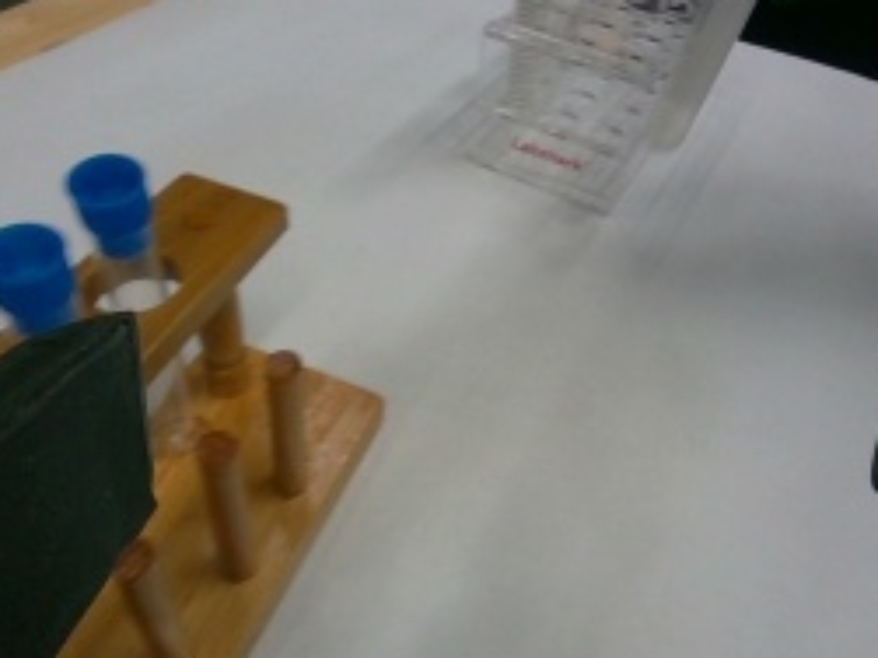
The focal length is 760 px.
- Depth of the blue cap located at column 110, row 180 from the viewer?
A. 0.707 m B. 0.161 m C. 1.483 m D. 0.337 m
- B. 0.161 m
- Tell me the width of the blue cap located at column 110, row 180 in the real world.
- 0.014 m
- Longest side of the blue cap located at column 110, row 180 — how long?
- 0.022 m
